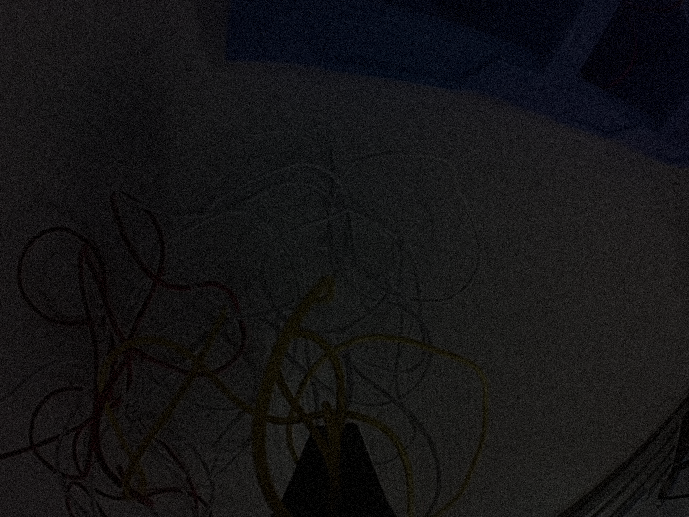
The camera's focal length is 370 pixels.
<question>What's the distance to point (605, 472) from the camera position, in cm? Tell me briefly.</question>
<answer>Depth: 24 cm.</answer>
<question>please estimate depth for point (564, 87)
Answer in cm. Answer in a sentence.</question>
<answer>It's roughly 15 cm from the lens.</answer>
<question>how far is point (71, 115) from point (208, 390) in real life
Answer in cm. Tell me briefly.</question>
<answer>About 14 cm.</answer>
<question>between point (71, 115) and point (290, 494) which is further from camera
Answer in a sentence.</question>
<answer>Point (71, 115) sits farther back.</answer>
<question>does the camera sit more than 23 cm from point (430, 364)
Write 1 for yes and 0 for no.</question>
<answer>0</answer>
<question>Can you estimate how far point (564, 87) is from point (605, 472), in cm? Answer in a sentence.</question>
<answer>It comes to 34 cm.</answer>
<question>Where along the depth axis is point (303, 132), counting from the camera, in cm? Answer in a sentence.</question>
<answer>I'd say 16 cm.</answer>
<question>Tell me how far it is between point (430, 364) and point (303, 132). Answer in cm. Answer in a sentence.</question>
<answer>It comes to 13 cm.</answer>
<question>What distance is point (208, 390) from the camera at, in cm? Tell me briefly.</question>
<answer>Maybe 14 cm.</answer>
